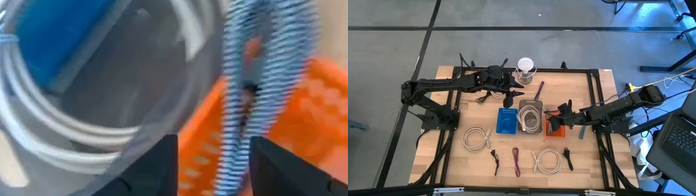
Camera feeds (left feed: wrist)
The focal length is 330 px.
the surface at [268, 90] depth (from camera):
12 centimetres
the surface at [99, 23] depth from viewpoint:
28 centimetres
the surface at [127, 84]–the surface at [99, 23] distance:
7 centimetres
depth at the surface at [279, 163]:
8 centimetres
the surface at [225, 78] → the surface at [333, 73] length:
4 centimetres
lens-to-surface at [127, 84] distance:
25 centimetres
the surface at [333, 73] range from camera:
12 centimetres
